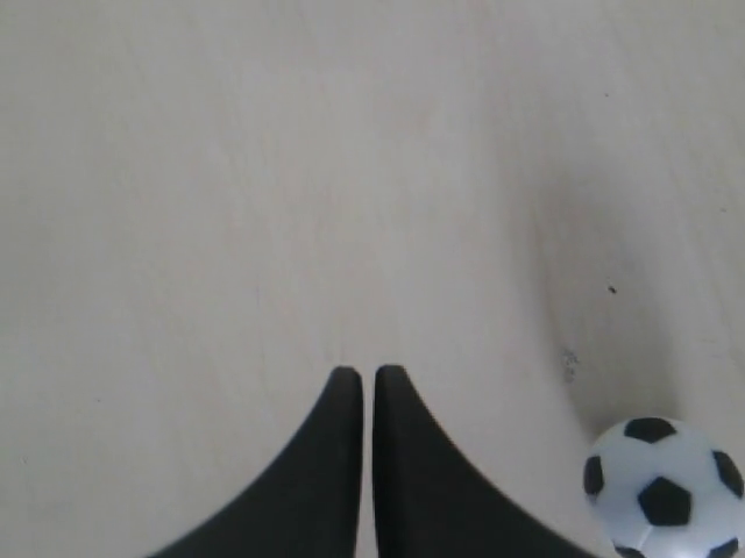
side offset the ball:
Right: 0.062 meters
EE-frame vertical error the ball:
Down: 0.017 meters
